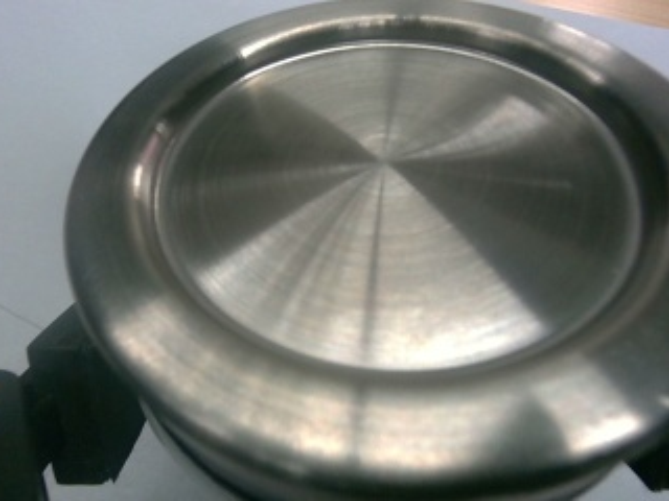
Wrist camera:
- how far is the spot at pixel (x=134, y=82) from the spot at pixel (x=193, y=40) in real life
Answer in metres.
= 0.049
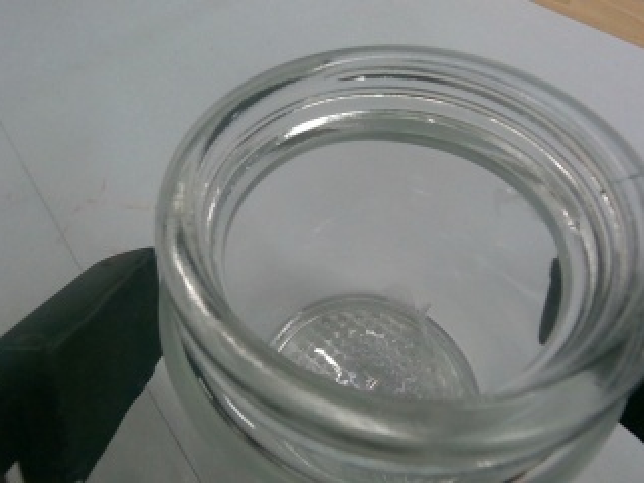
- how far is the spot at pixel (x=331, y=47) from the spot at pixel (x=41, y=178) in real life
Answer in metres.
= 0.167
